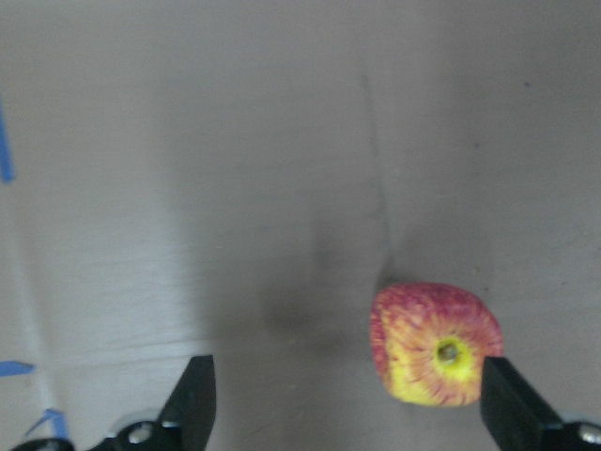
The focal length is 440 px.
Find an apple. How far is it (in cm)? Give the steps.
Location: (433, 331)
Opposite edges: (371, 344), (502, 344)
Apparent size = 502 − 371 = 131 px
Real size ≈ 5.5 cm
Distance from the camera = focal length × real size ÷ apparent size = 440 × 5.5 ÷ 131 = 18.5 cm
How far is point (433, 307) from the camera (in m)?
0.186
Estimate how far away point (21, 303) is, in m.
0.246
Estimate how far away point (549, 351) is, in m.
0.252
